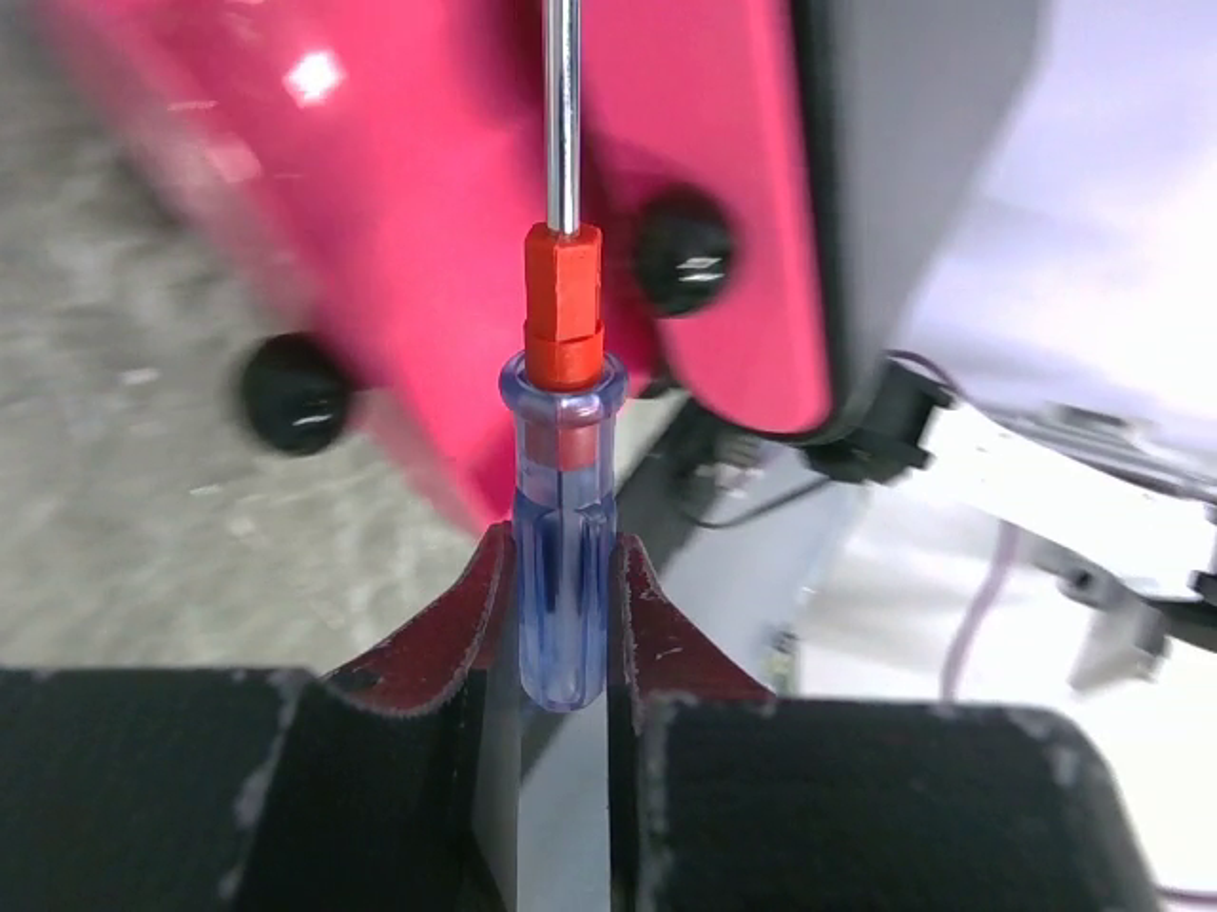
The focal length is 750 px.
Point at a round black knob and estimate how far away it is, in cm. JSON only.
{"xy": [681, 246], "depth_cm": 16.7}
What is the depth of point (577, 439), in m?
0.12
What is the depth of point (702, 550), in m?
0.66
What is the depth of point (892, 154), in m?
0.18
